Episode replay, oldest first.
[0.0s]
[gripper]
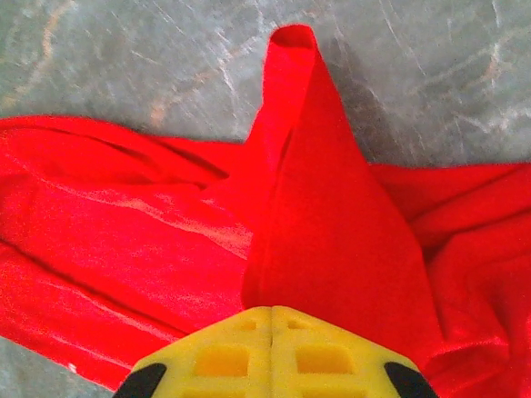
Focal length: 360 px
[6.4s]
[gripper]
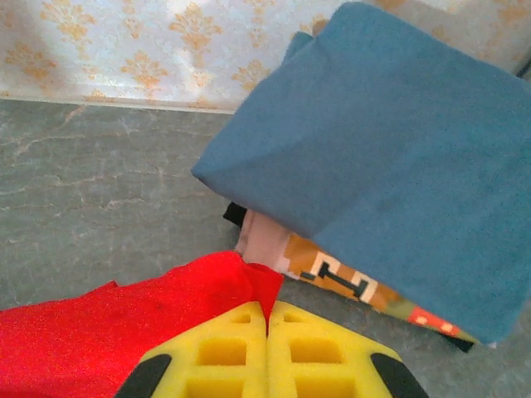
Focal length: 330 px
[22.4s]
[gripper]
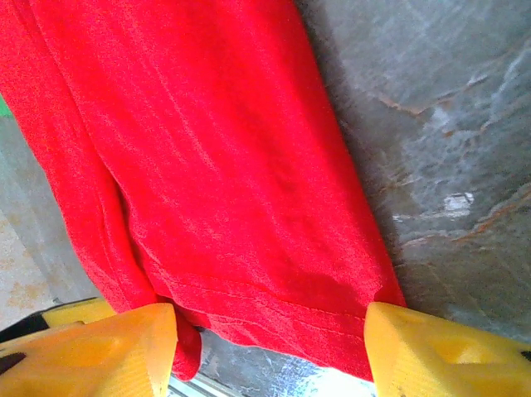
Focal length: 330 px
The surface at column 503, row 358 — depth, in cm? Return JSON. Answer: {"result_cm": 6.1}
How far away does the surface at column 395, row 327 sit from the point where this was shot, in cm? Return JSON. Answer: {"result_cm": 7.5}
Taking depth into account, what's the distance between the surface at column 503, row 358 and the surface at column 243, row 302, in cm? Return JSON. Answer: {"result_cm": 9.0}
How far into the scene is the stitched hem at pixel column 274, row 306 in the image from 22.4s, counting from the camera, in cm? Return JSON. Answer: {"result_cm": 11.6}
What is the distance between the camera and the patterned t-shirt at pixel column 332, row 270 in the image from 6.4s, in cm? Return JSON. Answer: {"result_cm": 27.3}
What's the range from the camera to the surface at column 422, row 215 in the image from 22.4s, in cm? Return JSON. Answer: {"result_cm": 7.5}
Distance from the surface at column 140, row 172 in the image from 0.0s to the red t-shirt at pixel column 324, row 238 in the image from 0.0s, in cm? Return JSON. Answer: {"result_cm": 16.2}
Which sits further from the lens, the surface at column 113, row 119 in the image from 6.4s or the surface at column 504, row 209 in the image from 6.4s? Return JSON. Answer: {"result": "surface at column 113, row 119 in the image from 6.4s"}
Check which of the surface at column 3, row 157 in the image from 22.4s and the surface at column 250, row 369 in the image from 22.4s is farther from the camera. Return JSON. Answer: {"result": "surface at column 3, row 157 in the image from 22.4s"}
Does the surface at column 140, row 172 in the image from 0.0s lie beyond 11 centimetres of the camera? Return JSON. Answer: {"result": true}
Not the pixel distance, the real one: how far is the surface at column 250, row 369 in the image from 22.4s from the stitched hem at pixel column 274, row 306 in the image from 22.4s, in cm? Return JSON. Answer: {"result_cm": 8.4}
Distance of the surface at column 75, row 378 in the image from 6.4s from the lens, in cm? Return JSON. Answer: {"result_cm": 19.7}
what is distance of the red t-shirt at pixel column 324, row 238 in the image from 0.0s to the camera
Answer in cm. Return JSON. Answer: {"result_cm": 12.5}
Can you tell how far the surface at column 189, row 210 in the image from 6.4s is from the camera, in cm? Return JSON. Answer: {"result_cm": 34.9}
